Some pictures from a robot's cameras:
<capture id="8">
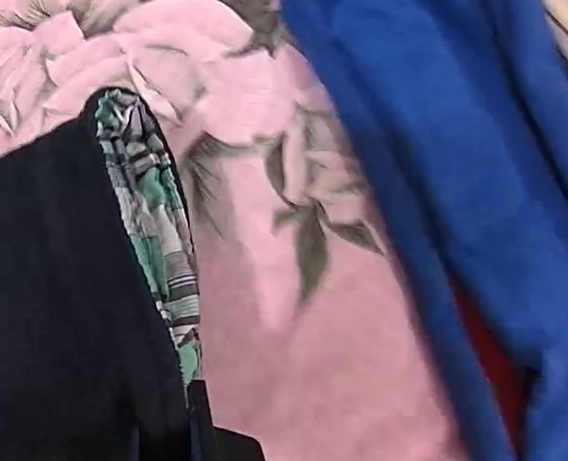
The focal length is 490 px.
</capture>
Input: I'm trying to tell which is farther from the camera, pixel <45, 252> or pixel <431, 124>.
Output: pixel <431, 124>
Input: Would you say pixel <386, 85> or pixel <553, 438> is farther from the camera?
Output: pixel <386, 85>
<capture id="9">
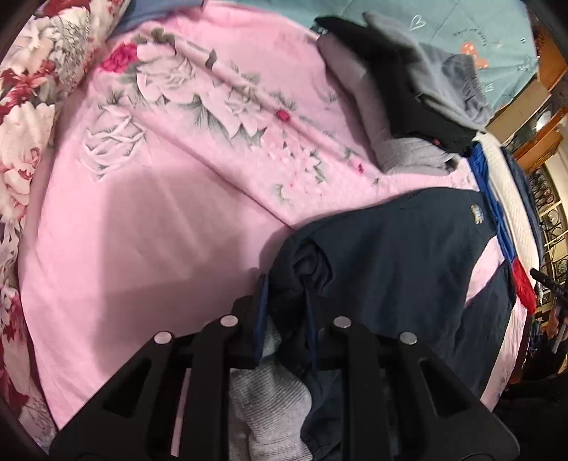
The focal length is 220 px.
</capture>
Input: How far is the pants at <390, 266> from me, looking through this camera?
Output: 17.5 cm
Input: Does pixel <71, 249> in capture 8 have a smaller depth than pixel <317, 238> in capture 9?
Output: yes
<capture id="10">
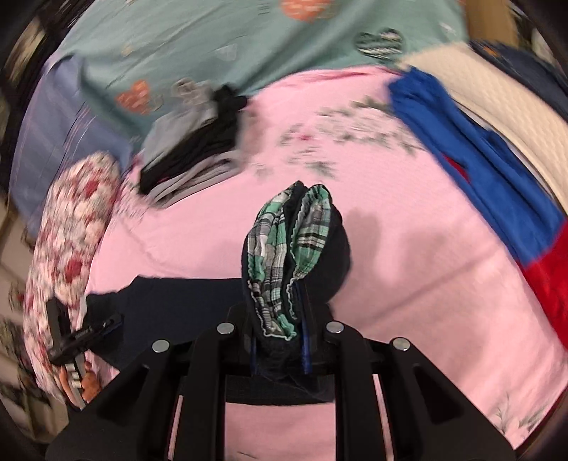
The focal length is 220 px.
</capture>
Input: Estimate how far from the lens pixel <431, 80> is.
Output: 27.9 cm
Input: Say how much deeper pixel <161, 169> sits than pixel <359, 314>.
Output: 17.5 cm
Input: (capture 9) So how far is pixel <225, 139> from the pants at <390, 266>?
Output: 17.5 cm
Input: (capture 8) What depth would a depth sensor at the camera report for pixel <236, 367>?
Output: 16.1 cm
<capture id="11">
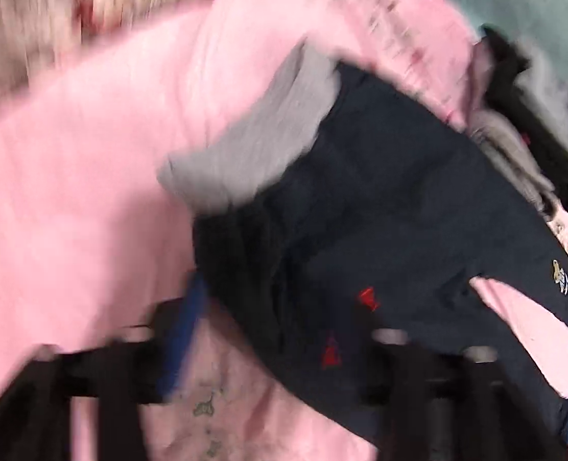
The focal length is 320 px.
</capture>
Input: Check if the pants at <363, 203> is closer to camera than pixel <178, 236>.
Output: no
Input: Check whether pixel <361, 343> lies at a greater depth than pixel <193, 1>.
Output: no
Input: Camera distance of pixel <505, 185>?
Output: 27.6 cm
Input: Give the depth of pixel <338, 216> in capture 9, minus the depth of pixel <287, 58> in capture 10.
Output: -27.4 cm
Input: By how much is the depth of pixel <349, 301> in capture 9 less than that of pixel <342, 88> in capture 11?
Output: 10.1 cm
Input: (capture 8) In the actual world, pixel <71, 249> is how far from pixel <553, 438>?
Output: 17.8 cm
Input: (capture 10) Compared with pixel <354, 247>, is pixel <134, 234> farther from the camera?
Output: yes
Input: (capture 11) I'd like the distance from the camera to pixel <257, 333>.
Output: 13.9 cm
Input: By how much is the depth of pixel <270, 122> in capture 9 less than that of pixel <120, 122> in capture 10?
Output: 38.0 cm
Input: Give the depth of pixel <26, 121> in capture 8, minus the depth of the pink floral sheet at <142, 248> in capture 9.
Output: 8.5 cm
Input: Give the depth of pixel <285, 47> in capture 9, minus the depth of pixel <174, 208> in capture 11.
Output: 7.1 cm
